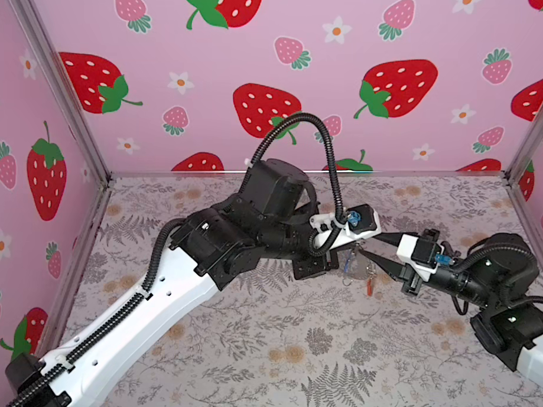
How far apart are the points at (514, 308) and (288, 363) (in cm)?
47.1
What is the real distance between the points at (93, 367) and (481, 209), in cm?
104.9
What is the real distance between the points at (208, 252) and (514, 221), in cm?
96.6
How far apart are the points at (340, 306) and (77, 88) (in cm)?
82.4
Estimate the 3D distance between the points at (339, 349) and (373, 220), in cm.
46.2
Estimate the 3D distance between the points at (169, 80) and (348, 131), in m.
0.480
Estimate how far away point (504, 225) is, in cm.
113.0
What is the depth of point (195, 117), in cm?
113.6
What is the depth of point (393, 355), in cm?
90.6
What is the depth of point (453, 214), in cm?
115.5
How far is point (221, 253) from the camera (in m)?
0.459
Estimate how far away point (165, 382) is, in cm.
87.6
